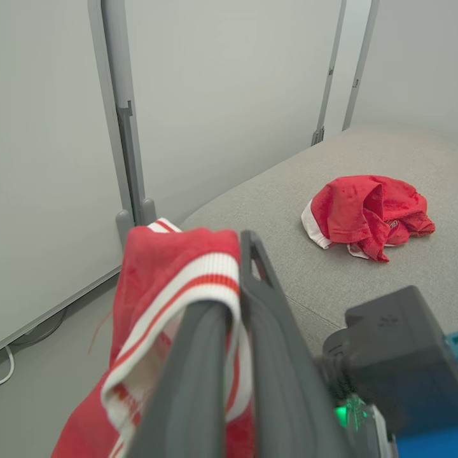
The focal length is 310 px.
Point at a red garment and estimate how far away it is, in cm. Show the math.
Pixel: (364, 214)
Edges: (310, 201), (433, 231)
Size in the image = √((433 - 310)² + (231 - 201)²) = 127 px
Real size ≈ 22.0 cm
Distance from the camera = focal length × real size / size in the image = 310 × 22.0 / 127 = 53.7 cm
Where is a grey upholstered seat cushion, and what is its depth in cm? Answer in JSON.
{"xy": [452, 263], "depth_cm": 49.8}
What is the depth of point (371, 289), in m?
0.446
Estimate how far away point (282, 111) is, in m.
1.253
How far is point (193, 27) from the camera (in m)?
0.753
